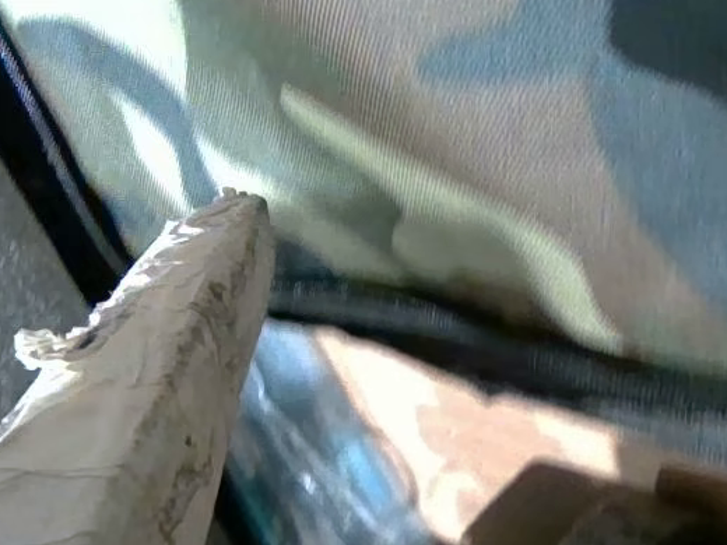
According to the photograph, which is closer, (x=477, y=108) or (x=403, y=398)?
(x=477, y=108)

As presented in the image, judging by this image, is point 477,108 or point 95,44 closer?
point 477,108

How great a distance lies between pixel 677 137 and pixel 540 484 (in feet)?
1.54

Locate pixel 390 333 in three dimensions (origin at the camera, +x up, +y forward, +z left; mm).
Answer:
(-20, 294, -10)

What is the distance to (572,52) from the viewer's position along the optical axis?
189 millimetres

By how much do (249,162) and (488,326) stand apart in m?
0.10

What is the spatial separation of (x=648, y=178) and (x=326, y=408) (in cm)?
59.5

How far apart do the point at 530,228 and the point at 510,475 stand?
1.444ft

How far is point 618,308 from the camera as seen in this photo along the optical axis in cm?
22.3

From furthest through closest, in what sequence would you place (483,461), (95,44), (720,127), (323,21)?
1. (483,461)
2. (95,44)
3. (323,21)
4. (720,127)

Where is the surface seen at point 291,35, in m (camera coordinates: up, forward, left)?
(0.064, 0.249, 0.018)

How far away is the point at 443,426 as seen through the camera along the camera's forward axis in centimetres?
67.2

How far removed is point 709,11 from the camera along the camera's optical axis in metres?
0.16

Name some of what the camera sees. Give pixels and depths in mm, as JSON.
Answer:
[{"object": "camouflage lid", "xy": [499, 14], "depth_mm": 197}]

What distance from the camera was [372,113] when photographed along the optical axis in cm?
24.5

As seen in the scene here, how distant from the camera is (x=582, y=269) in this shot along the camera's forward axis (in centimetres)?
22.4

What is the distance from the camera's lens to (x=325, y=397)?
0.76m

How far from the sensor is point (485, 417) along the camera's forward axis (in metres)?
0.62
